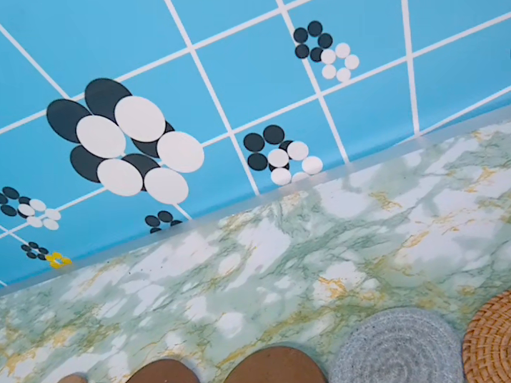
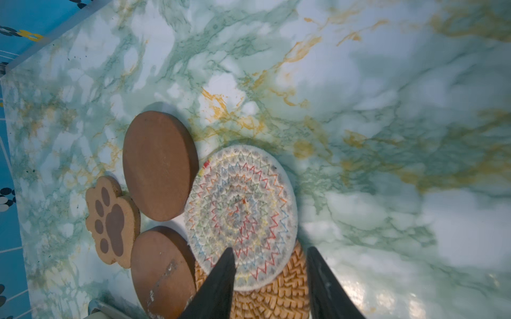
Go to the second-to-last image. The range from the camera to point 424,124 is 0.529 metres.
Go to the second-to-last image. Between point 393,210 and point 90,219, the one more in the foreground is point 393,210.
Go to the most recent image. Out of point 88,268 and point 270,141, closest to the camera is point 270,141.
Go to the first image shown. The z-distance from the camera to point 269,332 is 0.438 metres.
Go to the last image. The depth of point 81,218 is 0.288 metres.
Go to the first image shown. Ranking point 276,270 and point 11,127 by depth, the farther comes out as point 11,127.
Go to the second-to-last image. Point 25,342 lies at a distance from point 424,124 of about 0.556 metres.
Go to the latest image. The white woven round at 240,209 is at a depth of 0.147 metres.
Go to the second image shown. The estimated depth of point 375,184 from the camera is 0.115 metres.
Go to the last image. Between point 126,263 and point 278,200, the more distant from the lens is point 126,263.
